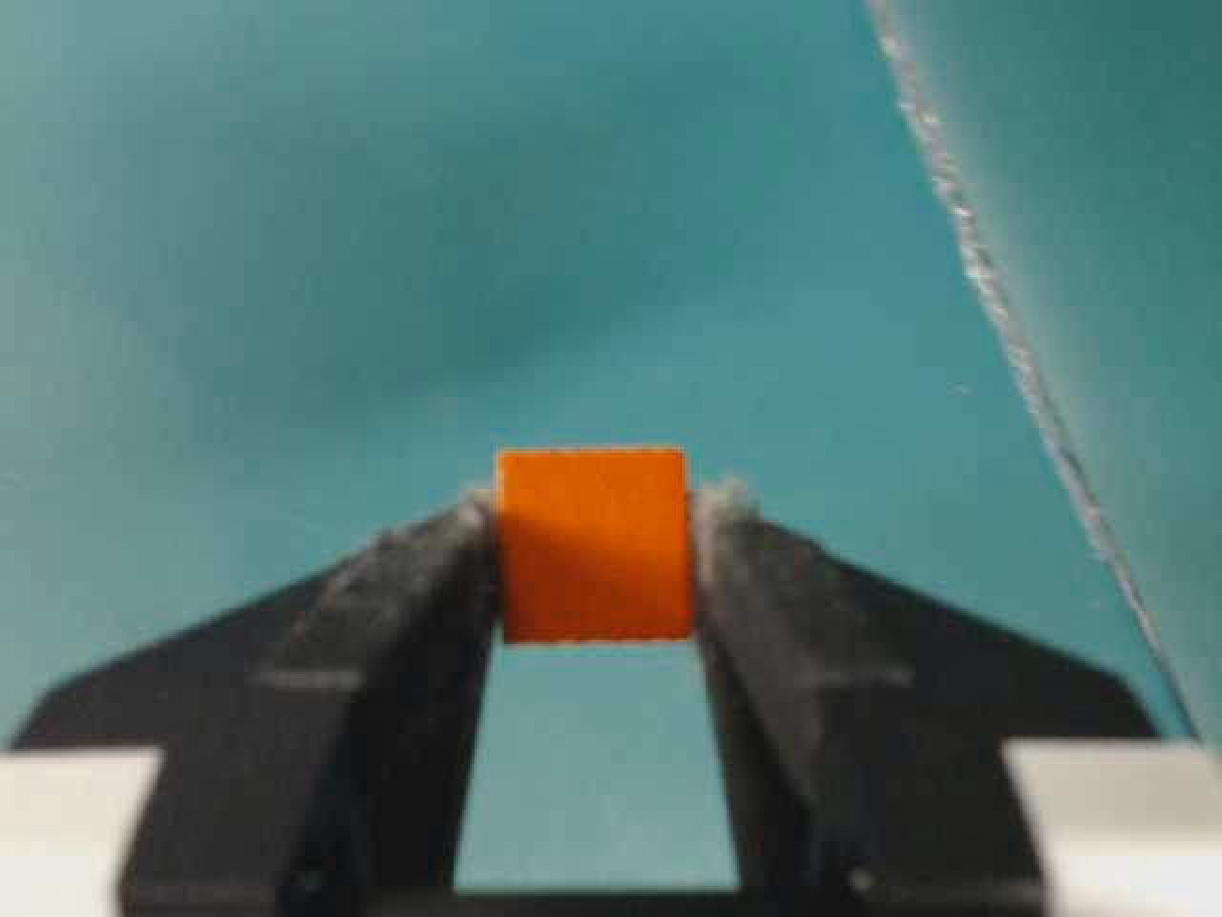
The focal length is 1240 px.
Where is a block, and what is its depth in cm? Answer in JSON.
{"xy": [592, 520], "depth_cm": 15.3}
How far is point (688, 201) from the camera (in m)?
0.298
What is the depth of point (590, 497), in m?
0.153
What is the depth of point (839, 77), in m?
0.307
